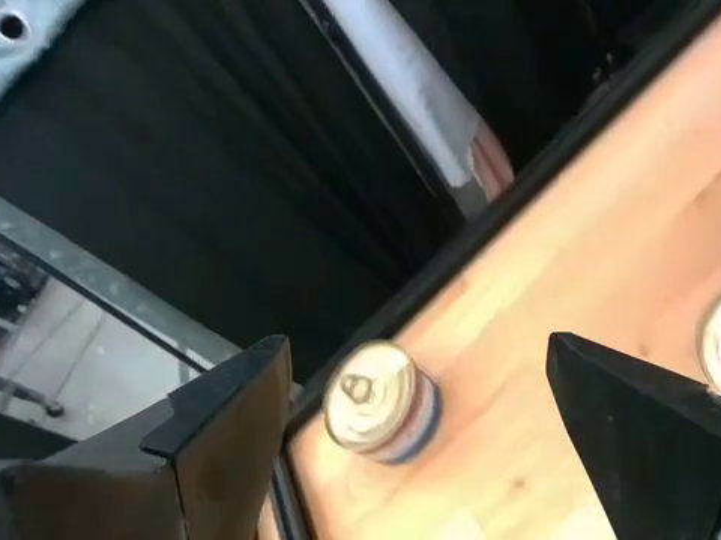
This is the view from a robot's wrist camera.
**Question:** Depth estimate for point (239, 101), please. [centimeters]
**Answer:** About 112.2 cm

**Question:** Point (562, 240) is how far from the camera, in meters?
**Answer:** About 0.386 m

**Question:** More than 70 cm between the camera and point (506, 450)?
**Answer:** No

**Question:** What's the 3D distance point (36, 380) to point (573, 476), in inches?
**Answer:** About 159.5 in

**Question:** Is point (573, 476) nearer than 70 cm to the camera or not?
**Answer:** Yes

